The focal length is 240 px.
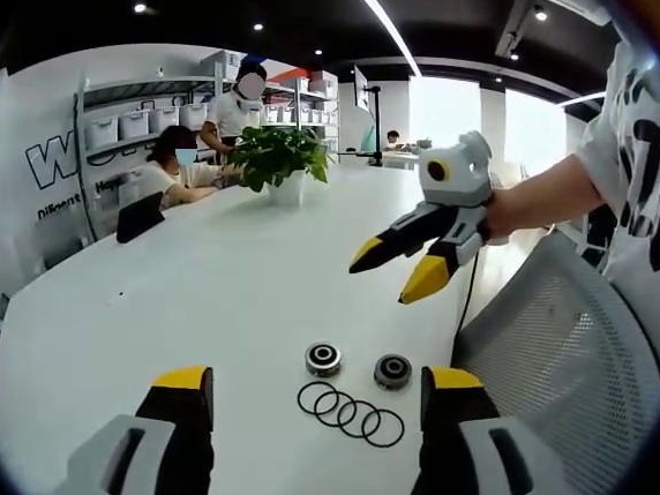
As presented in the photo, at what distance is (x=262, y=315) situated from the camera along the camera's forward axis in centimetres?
34.9

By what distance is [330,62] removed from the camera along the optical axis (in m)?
4.113

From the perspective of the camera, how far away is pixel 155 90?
64.11 inches

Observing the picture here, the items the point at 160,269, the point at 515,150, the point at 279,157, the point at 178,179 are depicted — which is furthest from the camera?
the point at 515,150

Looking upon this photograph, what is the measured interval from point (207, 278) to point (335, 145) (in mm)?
4513

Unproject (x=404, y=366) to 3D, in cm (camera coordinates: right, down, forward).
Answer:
(8.3, 13.1, 24.0)

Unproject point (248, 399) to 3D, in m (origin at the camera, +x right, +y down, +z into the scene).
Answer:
(-0.089, 0.166, 0.219)

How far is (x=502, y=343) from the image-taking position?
0.716 ft

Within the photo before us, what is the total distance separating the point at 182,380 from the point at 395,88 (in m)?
5.933

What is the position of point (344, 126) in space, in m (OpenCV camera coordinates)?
(0.332, -2.779, 5.105)

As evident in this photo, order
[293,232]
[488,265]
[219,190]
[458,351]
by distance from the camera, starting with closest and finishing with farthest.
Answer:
[458,351] → [293,232] → [219,190] → [488,265]

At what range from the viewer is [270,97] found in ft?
10.404

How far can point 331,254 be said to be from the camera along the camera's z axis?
20.56 inches

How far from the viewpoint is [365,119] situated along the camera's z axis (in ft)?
15.962

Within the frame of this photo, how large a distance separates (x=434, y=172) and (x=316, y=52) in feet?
16.151

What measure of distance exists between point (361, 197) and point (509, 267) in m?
1.822

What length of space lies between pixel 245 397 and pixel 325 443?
10.3cm

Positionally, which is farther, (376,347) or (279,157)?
(279,157)

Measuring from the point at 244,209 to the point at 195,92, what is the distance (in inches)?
99.38

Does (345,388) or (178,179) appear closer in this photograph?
(345,388)

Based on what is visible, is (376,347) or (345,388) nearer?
(345,388)

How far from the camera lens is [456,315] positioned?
1.093 feet

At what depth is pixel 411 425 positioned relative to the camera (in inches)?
7.41
